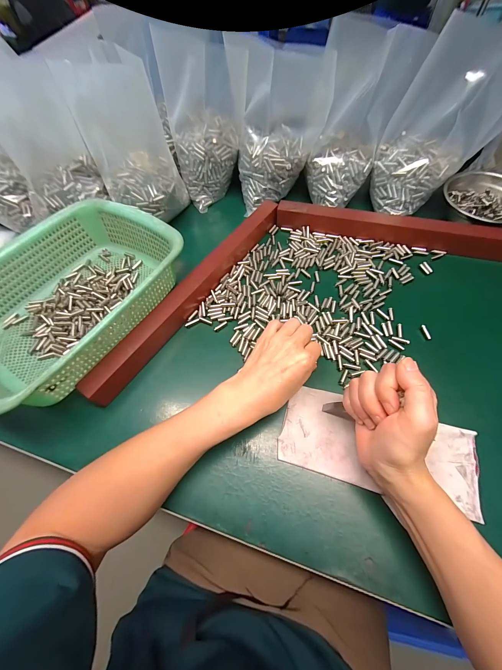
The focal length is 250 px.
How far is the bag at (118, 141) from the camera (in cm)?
38.9
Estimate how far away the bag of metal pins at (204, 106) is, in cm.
43.3
